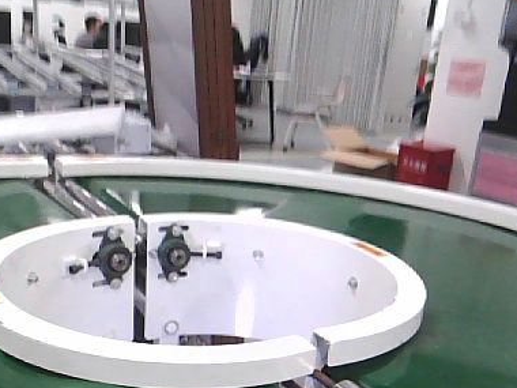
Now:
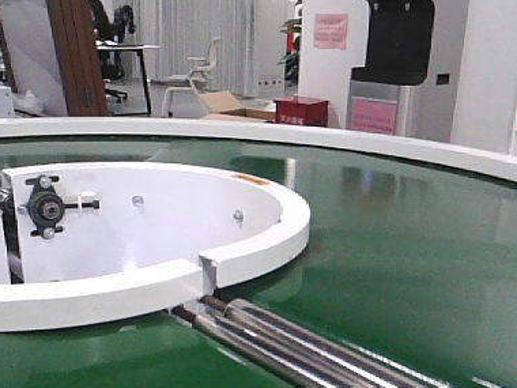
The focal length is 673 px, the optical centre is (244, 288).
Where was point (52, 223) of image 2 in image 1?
[177, 269]
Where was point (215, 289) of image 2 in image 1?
[325, 366]
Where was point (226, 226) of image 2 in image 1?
[340, 291]
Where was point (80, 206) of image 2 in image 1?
[205, 255]
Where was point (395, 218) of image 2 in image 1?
[511, 305]
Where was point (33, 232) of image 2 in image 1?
[160, 274]
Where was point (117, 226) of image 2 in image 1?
[236, 276]
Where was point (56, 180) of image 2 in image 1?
[186, 229]
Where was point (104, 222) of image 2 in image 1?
[224, 271]
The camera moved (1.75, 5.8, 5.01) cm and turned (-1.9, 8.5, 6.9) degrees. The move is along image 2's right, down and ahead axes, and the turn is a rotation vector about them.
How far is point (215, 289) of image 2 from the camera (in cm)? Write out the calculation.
Match in image 1: (325, 366)
Lens distortion: small
Corrected for the turn = (325, 366) rotated by (1.9, -8.5, -6.9) degrees = (232, 339)
Parallax in y = 339 - 289 = 50 px
Pixels from centre = 339 - 288 = 51 px
Depth = (focal length * move down - pixels from centre * move ahead) / parallax = (673 * 5.8 - 51 * 5.01) / 50 = (3903.4 - 255.51) / 50 = 3647.89 / 50 = 73.0 cm
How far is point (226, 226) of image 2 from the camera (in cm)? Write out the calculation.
Match in image 1: (340, 291)
Lens distortion: small
Corrected for the turn = (340, 291) rotated by (1.9, -8.5, -6.9) degrees = (238, 263)
Parallax in y = 263 - 226 = 37 px
Pixels from centre = 263 - 288 = -25 px
Depth = (focal length * move down - pixels from centre * move ahead) / parallax = (673 * 5.8 - (-25) * 5.01) / 37 = (3903.4 - (-125.25)) / 37 = 4028.65 / 37 = 108.9 cm
